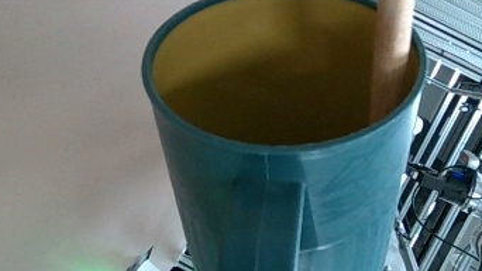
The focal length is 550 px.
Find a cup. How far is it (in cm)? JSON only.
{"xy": [286, 179], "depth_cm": 13.0}
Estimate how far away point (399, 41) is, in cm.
14.6
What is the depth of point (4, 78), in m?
0.448
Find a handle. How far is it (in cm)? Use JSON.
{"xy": [261, 243], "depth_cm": 11.9}
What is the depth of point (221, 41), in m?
0.177
